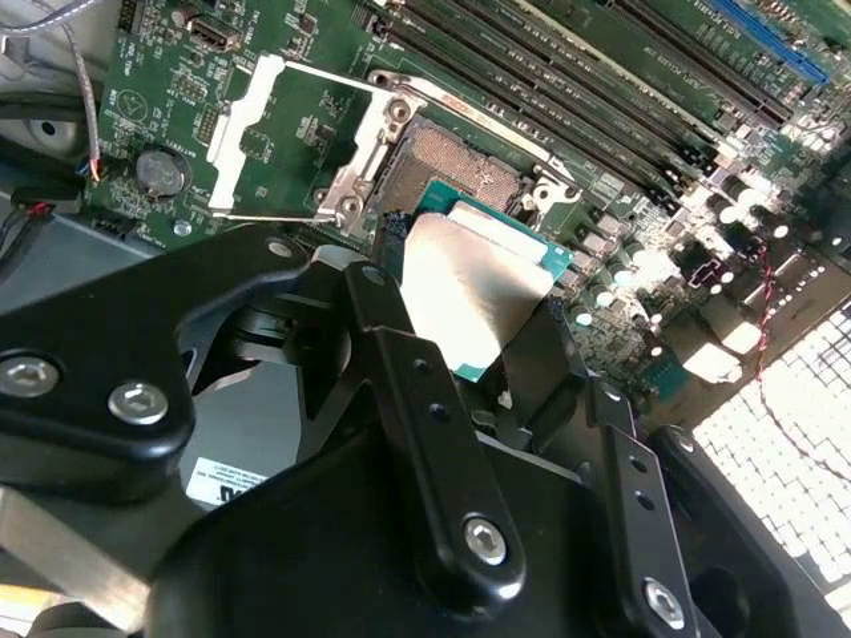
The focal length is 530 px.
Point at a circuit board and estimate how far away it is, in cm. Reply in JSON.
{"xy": [551, 100], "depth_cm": 20.9}
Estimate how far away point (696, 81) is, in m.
0.204
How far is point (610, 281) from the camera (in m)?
0.257
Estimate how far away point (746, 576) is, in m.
0.090
